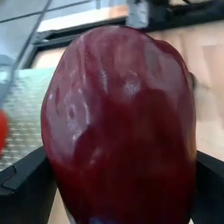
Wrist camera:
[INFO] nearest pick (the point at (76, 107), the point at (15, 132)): The point at (76, 107).
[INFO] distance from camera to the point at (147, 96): 6.5 centimeters.
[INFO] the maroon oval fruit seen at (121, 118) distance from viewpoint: 6.5 centimeters.
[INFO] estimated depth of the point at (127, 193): 6.8 centimeters.
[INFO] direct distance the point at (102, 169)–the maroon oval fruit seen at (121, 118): 1.8 centimeters.
